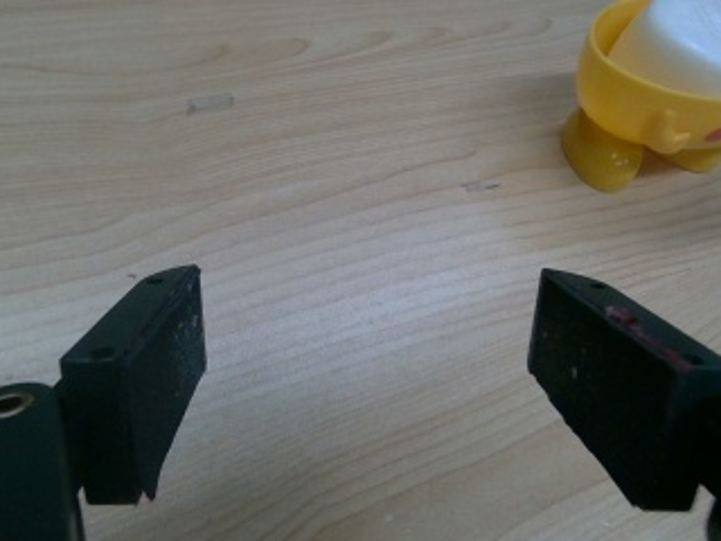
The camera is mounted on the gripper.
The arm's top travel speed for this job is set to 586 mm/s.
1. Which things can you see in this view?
Two black gripper jaws, a yellow footed holder, a white item in it, and a wood-grain table
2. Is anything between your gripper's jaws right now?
No, the jaws are open and only the bare tabletop is visible between them.
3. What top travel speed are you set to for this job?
586 mm/s
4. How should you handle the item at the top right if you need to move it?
Grip it gently by its sides and keep it upright so the white piece inside doesn't fall out.
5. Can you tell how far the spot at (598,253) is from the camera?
21.5 cm.
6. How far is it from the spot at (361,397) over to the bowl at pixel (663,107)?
They're about 15.8 cm apart.
